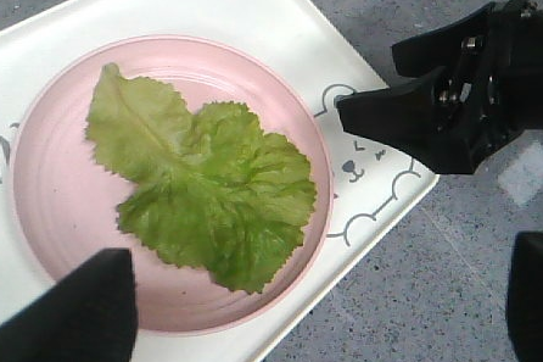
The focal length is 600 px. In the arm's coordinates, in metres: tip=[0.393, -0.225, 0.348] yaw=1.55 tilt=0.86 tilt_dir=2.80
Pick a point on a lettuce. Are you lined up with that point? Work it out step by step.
Lettuce: pixel (220, 202)
Spot straight below the gripper: (149, 357)
Gap right in the image ≈ 0.031 m
Gap up in the image ≈ 0.090 m
Image right, in the arm's axes = (cos(yaw), sin(yaw)) = (cos(1.55), sin(1.55)) = (0.021, 1.000)
Image up, in the arm's axes = (-sin(yaw), cos(yaw)) = (-1.000, 0.021)
Move = gap right * image right + gap up * image up = 0.031 * (0.021, 1.000) + 0.090 * (-1.000, 0.021) = (-0.089, 0.033) m
New position = tip + move = (0.393, -0.225) + (-0.089, 0.033) = (0.304, -0.192) m
Distance to move = sqrt((-0.089)^2 + 0.033^2) = 0.095 m
Lined up (within 0.02 m)? 0.095 >= 0.02, so no
